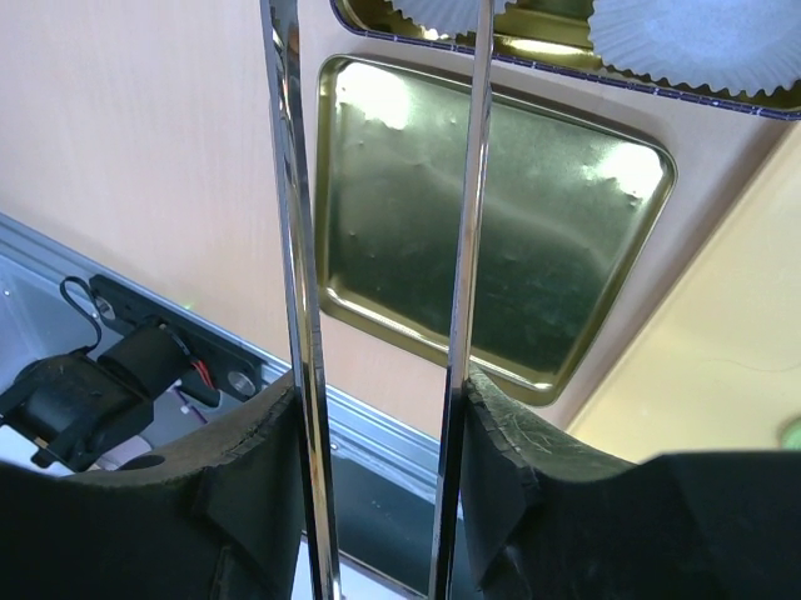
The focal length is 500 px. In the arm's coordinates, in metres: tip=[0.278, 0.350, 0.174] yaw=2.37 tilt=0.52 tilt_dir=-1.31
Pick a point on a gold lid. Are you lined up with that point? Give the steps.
Gold lid: pixel (501, 224)
Going straight down, the gripper lands at: (514, 198)
Offset right in the picture ≈ -0.006 m
Offset up in the picture ≈ -0.015 m
Picture right, in the arm's axes = (cos(yaw), sin(yaw)) = (cos(2.37), sin(2.37)) = (-0.717, 0.697)
Picture up, in the arm's axes = (-sin(yaw), cos(yaw)) = (-0.697, -0.717)
Move = offset right × picture right + offset up × picture up = -0.006 × (-0.717, 0.697) + (-0.015) × (-0.697, -0.717) = (0.015, 0.007) m
Target = tip + move = (0.278, 0.350) + (0.015, 0.007) = (0.293, 0.357) m
Length of the move = √(0.015² + 0.007²) = 0.017 m
Lined up (within 0.02 m)? 0.017 < 0.02, so yes
